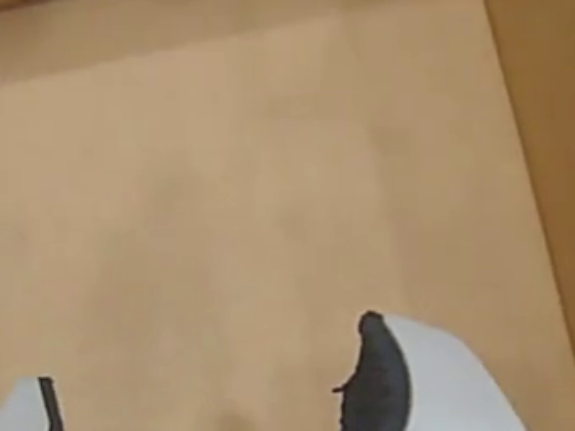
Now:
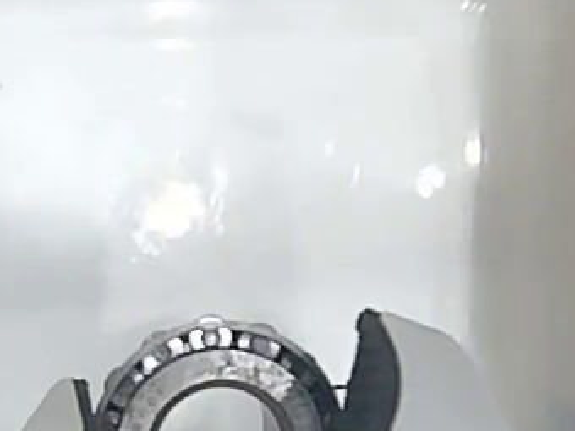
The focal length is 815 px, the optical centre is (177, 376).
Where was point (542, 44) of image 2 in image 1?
out of view
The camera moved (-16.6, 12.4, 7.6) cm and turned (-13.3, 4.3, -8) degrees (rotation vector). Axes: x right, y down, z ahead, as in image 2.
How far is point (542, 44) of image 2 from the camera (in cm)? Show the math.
Match in image 1: out of view, so can't triangulate
Depth ≈ 13.5 cm
